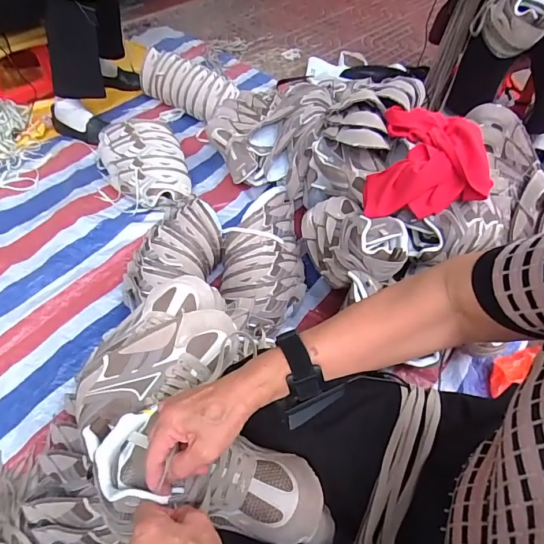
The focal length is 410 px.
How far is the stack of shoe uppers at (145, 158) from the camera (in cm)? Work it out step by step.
Edges: (125, 119), (157, 208)
Physical size ≈ 26.9 cm
Size in pixels = √((157 - 125)² + (208 - 119)²) = 95 px
Depth = focal length × physical size / size in pixels = 410 × 26.9 / 95 = 116.1 cm
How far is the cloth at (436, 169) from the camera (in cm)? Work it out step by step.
Edges: (364, 184), (493, 183)
Physical size ≈ 26.0 cm
Size in pixels = √((493 - 364)² + (184 - 183)²) = 129 px
Depth = focal length × physical size / size in pixels = 410 × 26.0 / 129 = 82.6 cm
